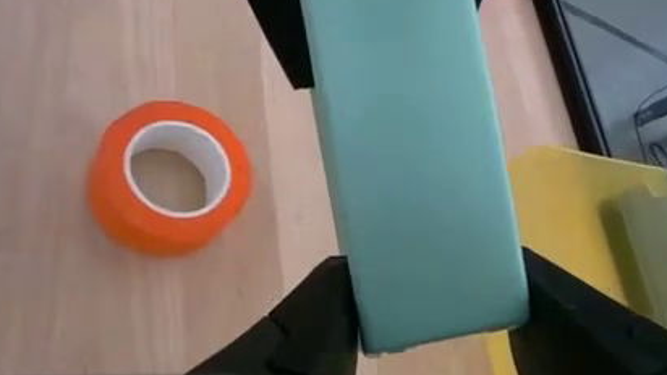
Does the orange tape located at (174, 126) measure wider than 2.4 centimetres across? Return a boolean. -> True
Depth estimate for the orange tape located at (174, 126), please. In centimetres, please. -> Somewhere near 22.0 centimetres.
